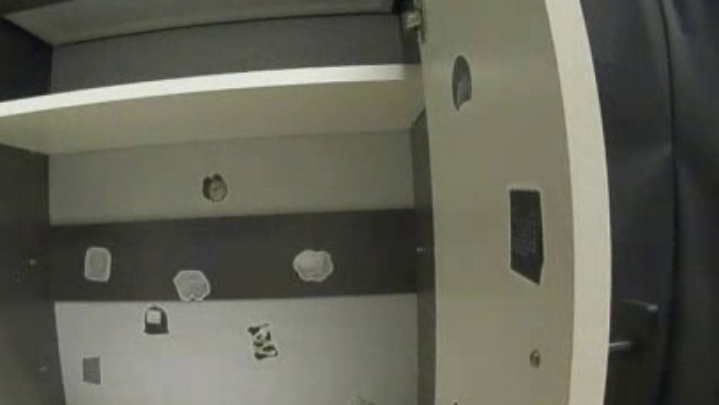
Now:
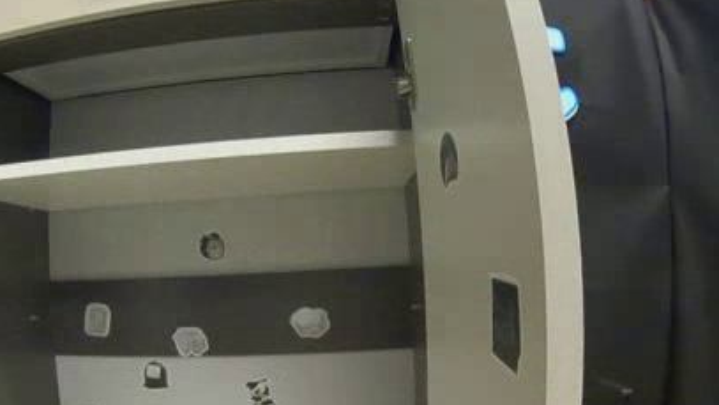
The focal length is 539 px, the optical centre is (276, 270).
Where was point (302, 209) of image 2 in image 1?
[306, 151]
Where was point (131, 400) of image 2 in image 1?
[131, 347]
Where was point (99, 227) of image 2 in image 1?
[100, 170]
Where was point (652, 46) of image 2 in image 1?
[658, 7]
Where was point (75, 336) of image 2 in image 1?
[74, 281]
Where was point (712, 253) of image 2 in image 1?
[716, 213]
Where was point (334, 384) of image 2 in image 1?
[338, 330]
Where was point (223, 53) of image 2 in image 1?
out of view
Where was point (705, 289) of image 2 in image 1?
[709, 248]
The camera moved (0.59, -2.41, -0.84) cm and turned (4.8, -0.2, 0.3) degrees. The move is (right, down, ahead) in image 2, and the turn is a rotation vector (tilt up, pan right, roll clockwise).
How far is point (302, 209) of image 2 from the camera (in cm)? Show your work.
Same point in image 1: (306, 151)
Lens distortion: too large to triangulate
Estimated depth ≈ 62.6 cm
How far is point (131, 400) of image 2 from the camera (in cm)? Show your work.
Same point in image 1: (131, 347)
Lens distortion: too large to triangulate
Estimated depth ≈ 65.7 cm
